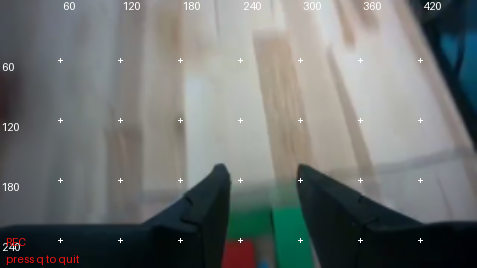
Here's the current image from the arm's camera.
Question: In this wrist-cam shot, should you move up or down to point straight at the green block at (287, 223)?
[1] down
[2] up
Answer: [1] down

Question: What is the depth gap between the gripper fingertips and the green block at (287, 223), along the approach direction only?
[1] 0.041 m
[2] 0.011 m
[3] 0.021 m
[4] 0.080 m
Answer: [4] 0.080 m

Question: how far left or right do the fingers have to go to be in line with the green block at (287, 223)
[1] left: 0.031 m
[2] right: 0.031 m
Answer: [2] right: 0.031 m

